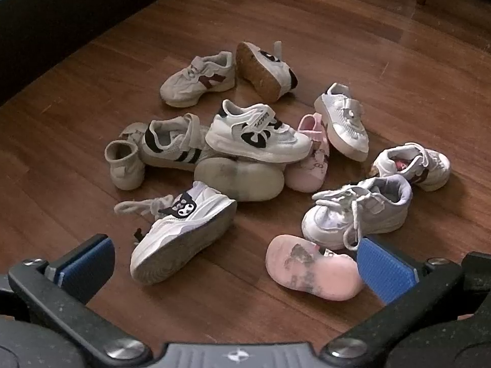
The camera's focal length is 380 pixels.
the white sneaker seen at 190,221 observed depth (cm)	47.4
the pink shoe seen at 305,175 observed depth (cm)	58.0
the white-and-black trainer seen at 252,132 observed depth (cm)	54.9
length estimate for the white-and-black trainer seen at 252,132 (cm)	15.3
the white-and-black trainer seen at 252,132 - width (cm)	8.3
